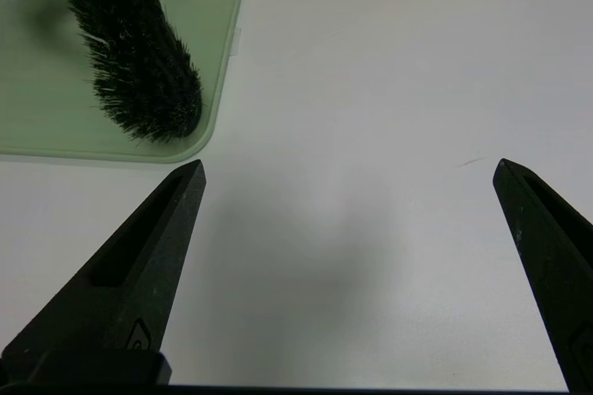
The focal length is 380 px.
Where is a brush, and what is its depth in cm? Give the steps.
Pixel: (145, 84)
Opposite edges: (92, 66), (180, 40)
Size in the image = √((180 - 92)² + (66 - 40)²) = 92 px
True size ≈ 5.9 cm
Distance = focal length · true size / size in the image = 380 · 5.9 / 92 = 24.4 cm
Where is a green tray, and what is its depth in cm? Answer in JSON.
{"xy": [18, 103], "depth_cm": 31.7}
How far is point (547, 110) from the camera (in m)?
0.298
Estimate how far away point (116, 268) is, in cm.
7.9
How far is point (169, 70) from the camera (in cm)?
24.4
